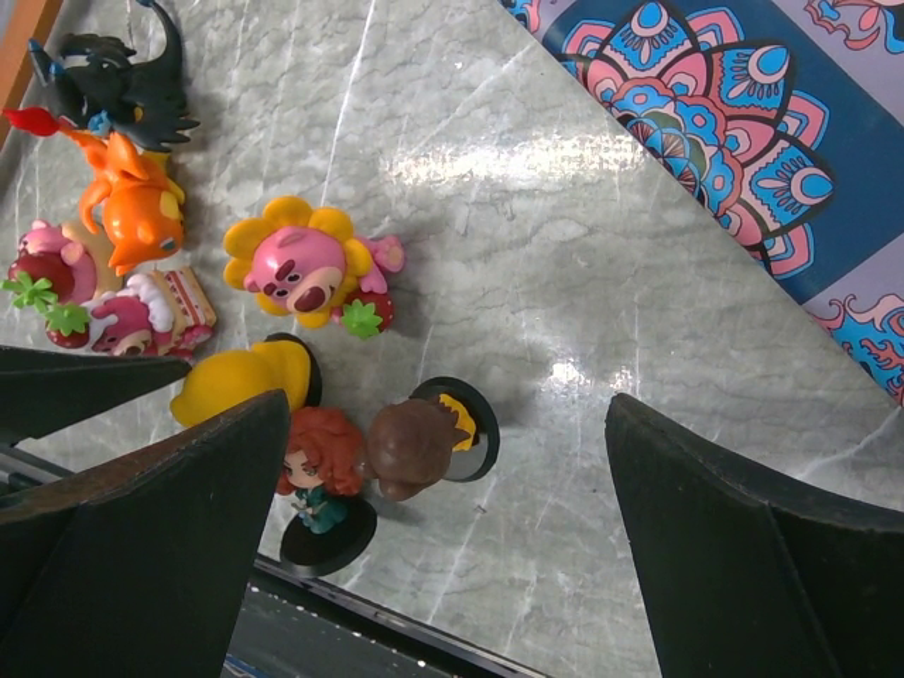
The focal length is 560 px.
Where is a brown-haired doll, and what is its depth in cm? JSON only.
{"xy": [417, 449], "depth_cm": 18.4}
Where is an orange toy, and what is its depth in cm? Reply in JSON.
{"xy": [134, 205], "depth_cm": 27.8}
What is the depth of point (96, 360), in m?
0.21
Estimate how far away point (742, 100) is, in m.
0.16
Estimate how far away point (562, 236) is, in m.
0.20
